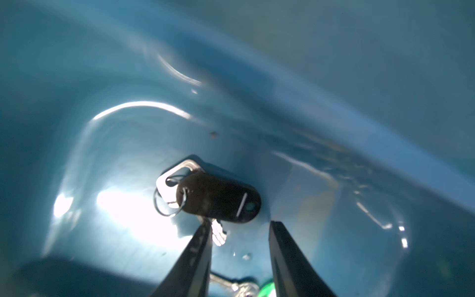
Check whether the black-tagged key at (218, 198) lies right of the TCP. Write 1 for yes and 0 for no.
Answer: 0
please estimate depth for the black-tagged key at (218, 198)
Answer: 92 millimeters
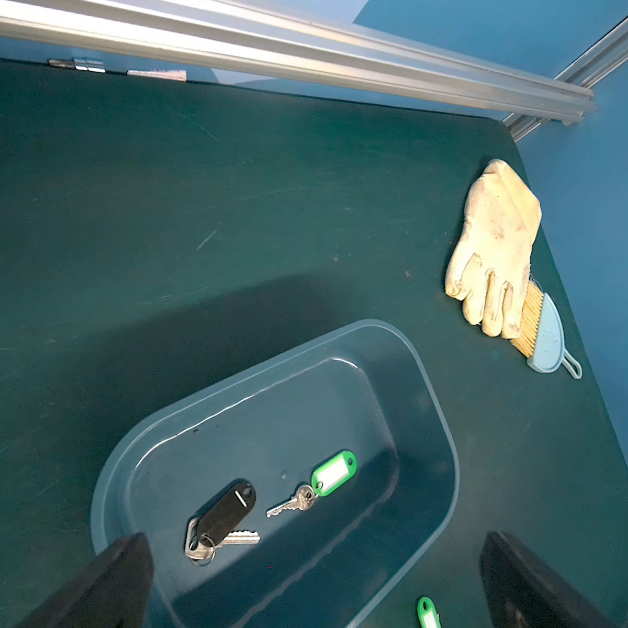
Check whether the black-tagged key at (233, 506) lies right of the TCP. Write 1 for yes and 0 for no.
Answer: 0
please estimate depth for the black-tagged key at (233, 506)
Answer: 252 millimeters
